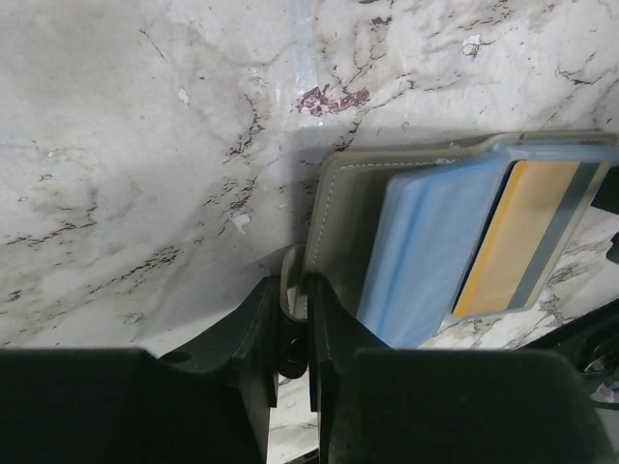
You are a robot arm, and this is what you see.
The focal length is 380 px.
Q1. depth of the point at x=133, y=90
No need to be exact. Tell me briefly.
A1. Approximately 0.10 m.

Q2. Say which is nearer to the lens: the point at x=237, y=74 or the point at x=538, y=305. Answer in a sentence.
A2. The point at x=237, y=74 sits closer.

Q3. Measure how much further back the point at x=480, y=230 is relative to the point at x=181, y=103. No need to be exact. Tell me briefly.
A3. Something like 0.05 m.

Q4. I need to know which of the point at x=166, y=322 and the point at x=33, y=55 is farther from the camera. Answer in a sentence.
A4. I'd go with the point at x=166, y=322.

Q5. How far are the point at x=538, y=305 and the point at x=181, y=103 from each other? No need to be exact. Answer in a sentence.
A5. I'd say 0.25 m.

